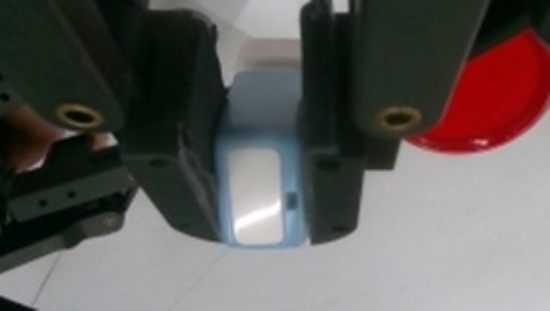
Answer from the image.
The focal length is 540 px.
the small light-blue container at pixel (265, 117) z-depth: 102 mm
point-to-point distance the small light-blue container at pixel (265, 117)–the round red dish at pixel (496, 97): 150 mm
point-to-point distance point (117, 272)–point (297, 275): 140 mm
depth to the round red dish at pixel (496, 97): 217 mm
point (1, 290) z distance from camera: 466 mm
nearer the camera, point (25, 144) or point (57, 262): point (25, 144)
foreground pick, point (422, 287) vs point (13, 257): point (13, 257)
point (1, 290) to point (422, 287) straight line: 350 mm
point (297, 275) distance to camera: 366 mm
